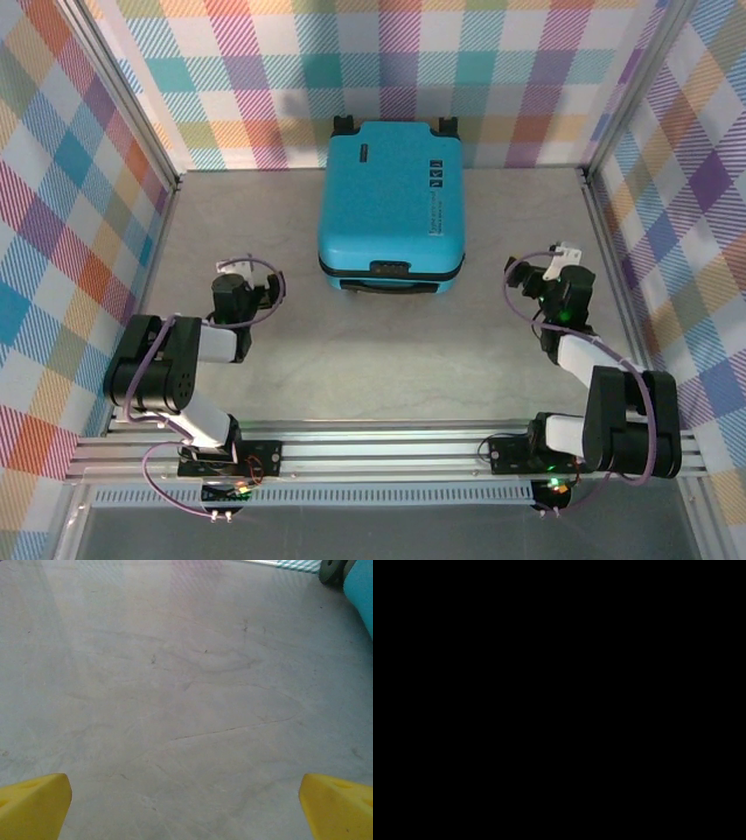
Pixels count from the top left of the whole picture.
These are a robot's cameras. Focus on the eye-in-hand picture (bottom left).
What vertical correction in the tool frame aligns the tool tip with the luggage seen at (362, 592) (cm)? Round it. Say it as you would aloud. Answer: Seven centimetres up.
How far should the end effector advance along its axis to be level with the luggage seen at (362, 592) (cm)? Round it. Say it as you would aloud. Answer: Twenty-one centimetres.
What left-right shift would put the TCP in line with the luggage seen at (362, 592) (cm)? Round it. Say it as you would aloud. Answer: Twenty centimetres to the right.
